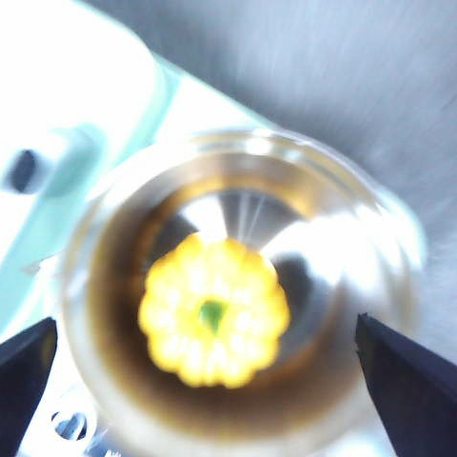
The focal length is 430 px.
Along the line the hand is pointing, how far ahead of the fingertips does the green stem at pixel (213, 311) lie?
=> 8.7 cm ahead.
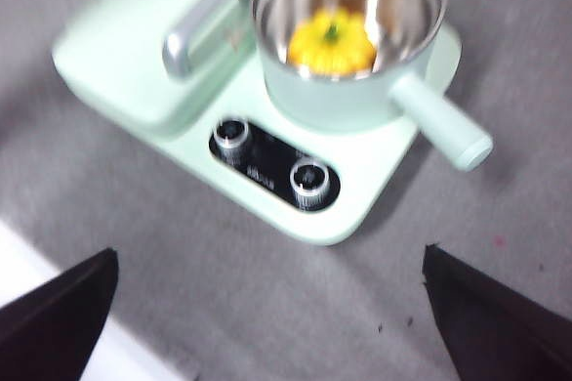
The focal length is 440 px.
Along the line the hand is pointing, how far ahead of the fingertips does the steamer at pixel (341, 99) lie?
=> 23.6 cm ahead.
